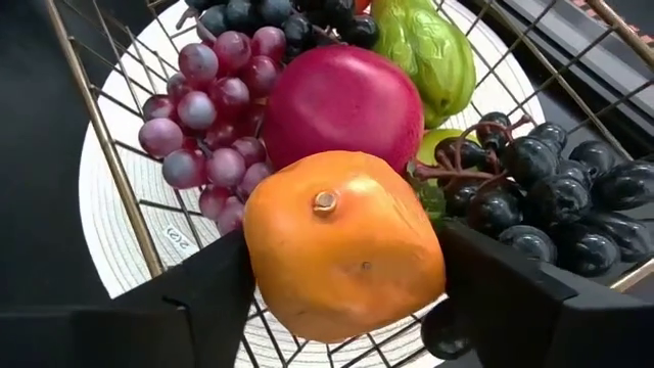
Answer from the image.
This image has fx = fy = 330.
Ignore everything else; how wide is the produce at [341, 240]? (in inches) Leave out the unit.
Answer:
1.9
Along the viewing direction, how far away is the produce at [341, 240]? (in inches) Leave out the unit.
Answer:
3.2
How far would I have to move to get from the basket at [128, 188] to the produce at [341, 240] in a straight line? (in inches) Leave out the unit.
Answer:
3.9
